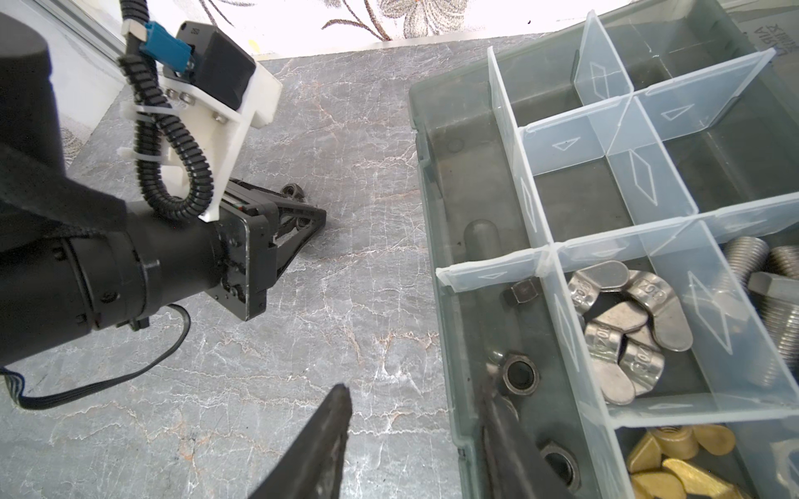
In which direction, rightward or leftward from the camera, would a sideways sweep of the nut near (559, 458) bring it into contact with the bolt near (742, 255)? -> Rightward.
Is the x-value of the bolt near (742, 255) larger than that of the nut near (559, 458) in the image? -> Yes.
